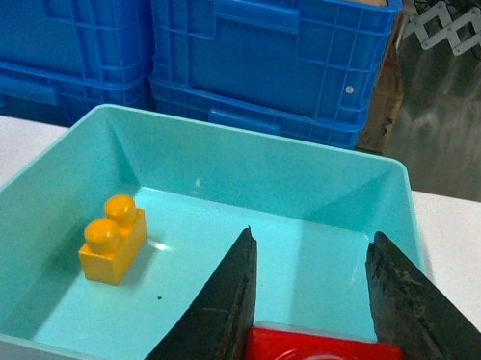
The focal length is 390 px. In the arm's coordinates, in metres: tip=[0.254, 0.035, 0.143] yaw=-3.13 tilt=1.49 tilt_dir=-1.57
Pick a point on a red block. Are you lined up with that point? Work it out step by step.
Red block: pixel (324, 354)
Where the gripper would land if lowered straight down: below the picture
Gap right in the picture ≈ 0.000 m
Gap up in the picture ≈ -0.033 m (measured in the arm's xy plane; from this camera angle, the point appears above the landing spot)
Picture right, in the arm's axes = (cos(yaw), sin(yaw)) = (cos(-3.13), sin(-3.13)) = (-1.000, -0.012)
Picture up, in the arm's axes = (-sin(yaw), cos(yaw)) = (0.012, -1.000)
Move = gap right × picture right + gap up × picture up = 0.000 × (-1.000, -0.012) + (-0.033) × (0.012, -1.000) = (0.000, 0.033) m
Target = tip + move = (0.254, 0.035) + (0.000, 0.033) = (0.254, 0.068) m
Length of the move = √(0.000² + 0.033²) = 0.033 m
Lined up (within 0.02 m)? 0.033 ≥ 0.02, so no
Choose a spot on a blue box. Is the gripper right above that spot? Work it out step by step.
Blue box: pixel (260, 60)
Where the gripper would land if lowered straight down: below the picture
Gap right in the picture ≈ -0.022 m
Gap up in the picture ≈ 0.405 m
Picture right, in the arm's axes = (cos(yaw), sin(yaw)) = (cos(-3.13), sin(-3.13)) = (-1.000, -0.012)
Picture up, in the arm's axes = (-sin(yaw), cos(yaw)) = (0.012, -1.000)
Move = gap right × picture right + gap up × picture up = -0.022 × (-1.000, -0.012) + 0.405 × (0.012, -1.000) = (0.027, -0.405) m
Target = tip + move = (0.254, 0.035) + (0.027, -0.405) = (0.281, -0.370) m
Length of the move = √(0.027² + (-0.405)²) = 0.406 m
Lined up (within 0.02 m)? 0.406 ≥ 0.02, so no
